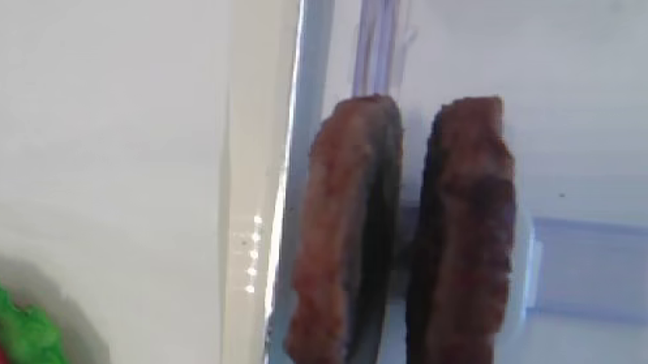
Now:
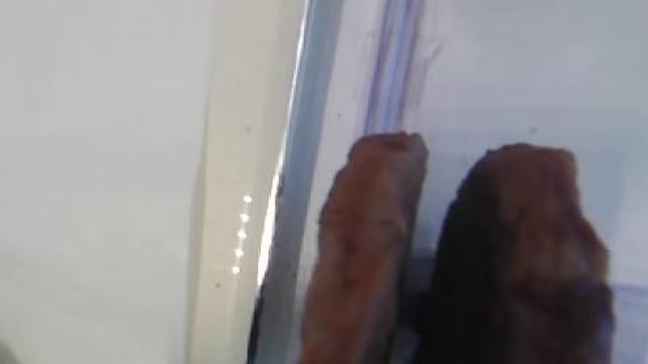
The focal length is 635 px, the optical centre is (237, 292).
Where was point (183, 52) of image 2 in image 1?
[207, 54]
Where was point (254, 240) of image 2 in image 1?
[272, 202]
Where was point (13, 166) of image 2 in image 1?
[76, 155]
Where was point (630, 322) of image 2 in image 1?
[590, 250]
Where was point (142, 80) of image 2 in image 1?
[175, 78]
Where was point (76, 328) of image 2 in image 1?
[130, 284]
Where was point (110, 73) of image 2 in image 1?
[149, 75]
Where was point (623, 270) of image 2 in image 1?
[581, 206]
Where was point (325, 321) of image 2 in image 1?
[313, 223]
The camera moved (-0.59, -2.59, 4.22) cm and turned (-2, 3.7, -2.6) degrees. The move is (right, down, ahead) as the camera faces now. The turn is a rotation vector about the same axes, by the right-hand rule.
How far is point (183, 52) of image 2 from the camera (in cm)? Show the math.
Match in image 1: (207, 54)
Lens distortion: small
With the camera's turn undone = (207, 54) rotated by (2, -3.7, 2.6) degrees = (177, 25)
Shift in y = 25 − 52 = -27 px
Pixels from centre = 25 − 292 = -267 px
Depth = (focal length × move down − pixels from centre × move ahead) / shift = (635 × (-2.59) − (-267) × 4.22) / (-27) = (-1644.65 − (-1126.74)) / (-27) = -517.91 / (-27) = 19.2 cm
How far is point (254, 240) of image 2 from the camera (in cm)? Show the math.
Match in image 1: (272, 202)
Lens distortion: small
With the camera's turn undone = (272, 202) rotated by (2, -3.7, 2.6) degrees = (236, 180)
Shift in y = 180 − 240 = -60 px
Pixels from centre = 180 − 292 = -112 px
Depth = (focal length × move down − pixels from centre × move ahead) / shift = (635 × (-2.59) − (-112) × 4.22) / (-60) = (-1644.65 − (-472.64)) / (-60) = -1172.01 / (-60) = 19.5 cm
